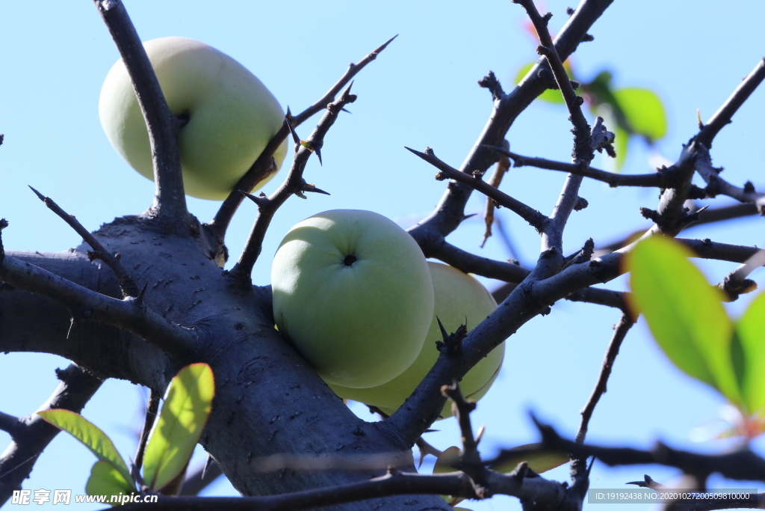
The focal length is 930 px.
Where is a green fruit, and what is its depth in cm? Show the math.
Position in the image: (208, 113)
Edges: (104, 82), (285, 148)
Span in pixels = √((285 − 104)² + (148 − 82)²) = 193 px
True span ≈ 6.0 cm
Distance = focal length × true span / span in pixels = 930 × 6.0 / 193 = 28.9 cm
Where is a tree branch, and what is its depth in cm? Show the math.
Position in the image: (277, 141)
Edges: (210, 227), (394, 35)
Span in pixels = √((394 − 210)² + (227 − 35)²) = 266 px
True span ≈ 8.5 cm
Distance = focal length × true span / span in pixels = 930 × 8.5 / 266 = 29.7 cm
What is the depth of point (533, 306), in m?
0.224
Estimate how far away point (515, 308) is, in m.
0.225
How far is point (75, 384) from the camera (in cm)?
29.4
